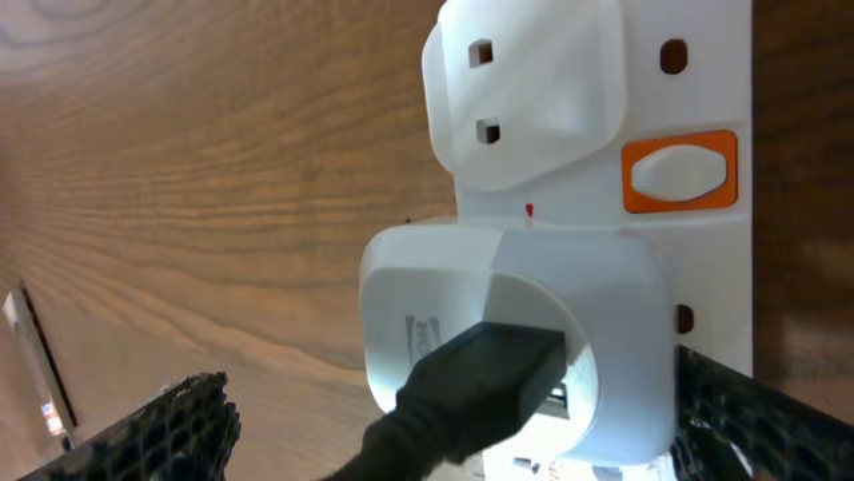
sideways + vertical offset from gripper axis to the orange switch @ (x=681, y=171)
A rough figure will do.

right 2 inches, up 2 inches

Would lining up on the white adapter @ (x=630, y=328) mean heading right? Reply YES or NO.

YES

